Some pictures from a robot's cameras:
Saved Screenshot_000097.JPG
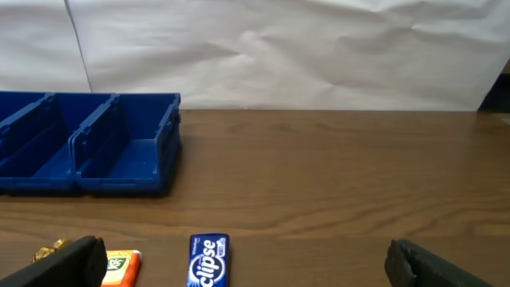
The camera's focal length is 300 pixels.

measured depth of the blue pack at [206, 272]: 261 mm
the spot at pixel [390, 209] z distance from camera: 370 mm
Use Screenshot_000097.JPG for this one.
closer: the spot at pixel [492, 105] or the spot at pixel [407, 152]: the spot at pixel [407, 152]
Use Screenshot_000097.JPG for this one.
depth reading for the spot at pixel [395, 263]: 96 mm
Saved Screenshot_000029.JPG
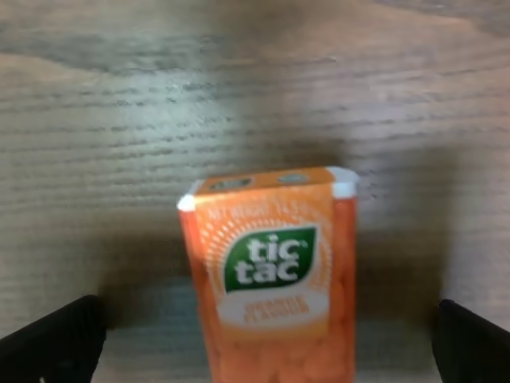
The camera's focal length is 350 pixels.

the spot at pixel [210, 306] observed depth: 82 mm
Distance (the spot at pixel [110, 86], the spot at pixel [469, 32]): 84 mm
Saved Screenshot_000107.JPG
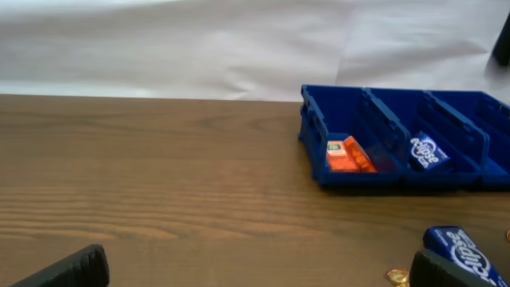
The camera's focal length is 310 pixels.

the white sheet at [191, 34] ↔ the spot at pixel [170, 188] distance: 306 mm
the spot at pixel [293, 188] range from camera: 401 mm
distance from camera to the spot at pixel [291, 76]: 617 mm
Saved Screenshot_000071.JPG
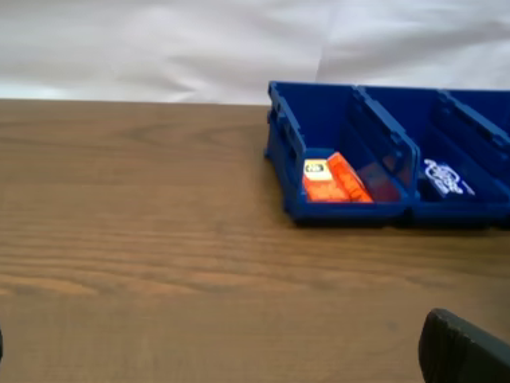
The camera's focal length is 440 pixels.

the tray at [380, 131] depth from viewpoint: 426 mm
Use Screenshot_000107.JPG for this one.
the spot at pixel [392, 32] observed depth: 585 mm
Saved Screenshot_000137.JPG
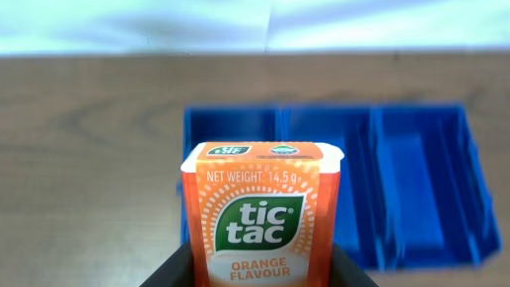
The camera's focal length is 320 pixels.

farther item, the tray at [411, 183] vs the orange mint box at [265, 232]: the tray
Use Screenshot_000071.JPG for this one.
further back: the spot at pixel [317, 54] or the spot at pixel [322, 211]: the spot at pixel [317, 54]
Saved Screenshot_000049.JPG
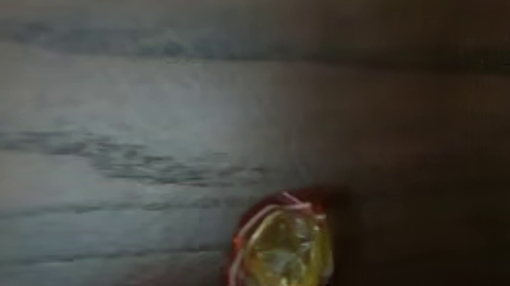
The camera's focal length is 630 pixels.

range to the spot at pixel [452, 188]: 99 mm
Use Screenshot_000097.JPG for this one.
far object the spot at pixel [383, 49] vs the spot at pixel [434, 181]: the spot at pixel [383, 49]
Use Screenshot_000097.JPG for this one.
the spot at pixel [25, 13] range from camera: 518 mm
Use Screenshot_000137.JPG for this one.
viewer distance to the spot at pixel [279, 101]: 426 mm
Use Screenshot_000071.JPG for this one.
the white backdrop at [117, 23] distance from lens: 541 mm
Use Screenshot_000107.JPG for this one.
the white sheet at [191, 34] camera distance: 563 mm
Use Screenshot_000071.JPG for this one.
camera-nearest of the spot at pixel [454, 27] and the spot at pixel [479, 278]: the spot at pixel [479, 278]
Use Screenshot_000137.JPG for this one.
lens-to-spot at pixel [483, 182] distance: 311 mm
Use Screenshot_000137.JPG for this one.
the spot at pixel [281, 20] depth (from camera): 391 mm
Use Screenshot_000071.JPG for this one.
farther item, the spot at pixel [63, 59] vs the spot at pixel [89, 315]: the spot at pixel [63, 59]
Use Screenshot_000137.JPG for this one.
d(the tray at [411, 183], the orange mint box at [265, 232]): 358 mm
